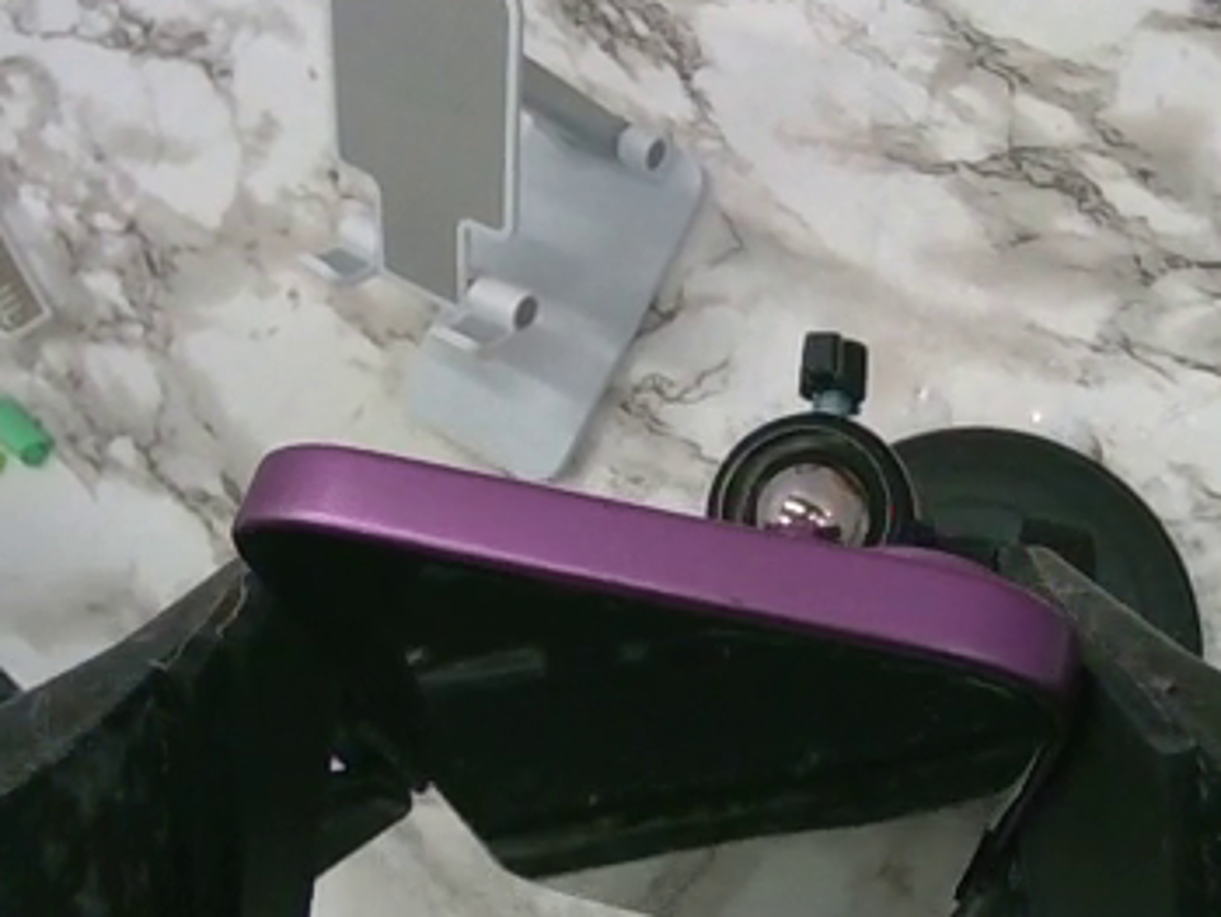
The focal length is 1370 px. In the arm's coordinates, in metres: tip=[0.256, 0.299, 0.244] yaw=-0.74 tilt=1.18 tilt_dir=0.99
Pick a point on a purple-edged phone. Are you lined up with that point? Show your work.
Purple-edged phone: pixel (727, 726)
Spot straight below the gripper: (672, 583)
Offset right in the image ≈ 0.014 m
Offset up in the image ≈ -0.017 m
Image right, in the arm's axes = (cos(yaw), sin(yaw)) = (cos(-0.74), sin(-0.74)) = (0.738, -0.674)
Image up, in the arm's axes = (-sin(yaw), cos(yaw)) = (0.674, 0.738)
Move = offset right × image right + offset up × image up = 0.014 × (0.738, -0.674) + (-0.017) × (0.674, 0.738) = (-0.001, -0.022) m
Goal = tip + move = (0.256, 0.299) + (-0.001, -0.022) = (0.255, 0.277) m
Length of the move = √((-0.001)² + (-0.022)²) = 0.022 m
Lined up (within 0.02 m)? 0.022 ≥ 0.02, so no
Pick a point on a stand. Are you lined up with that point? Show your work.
Stand: pixel (542, 210)
Spot straight below the gripper: (672, 583)
Offset right in the image ≈ -0.132 m
Offset up in the image ≈ 0.152 m
Image right, in the arm's axes = (cos(yaw), sin(yaw)) = (cos(-0.74), sin(-0.74)) = (0.738, -0.674)
Image up, in the arm's axes = (-sin(yaw), cos(yaw)) = (0.674, 0.738)
Move = offset right × image right + offset up × image up = -0.132 × (0.738, -0.674) + 0.152 × (0.674, 0.738) = (0.005, 0.201) m
Goal = tip + move = (0.256, 0.299) + (0.005, 0.201) = (0.261, 0.500) m
Length of the move = √(0.005² + 0.201²) = 0.201 m
Lined up (within 0.02 m)? 0.201 ≥ 0.02, so no
